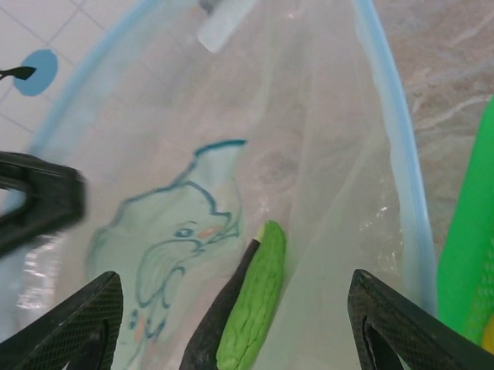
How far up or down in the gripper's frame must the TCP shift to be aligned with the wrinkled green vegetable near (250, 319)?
0.202 m down
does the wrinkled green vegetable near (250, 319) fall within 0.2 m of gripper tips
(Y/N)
N
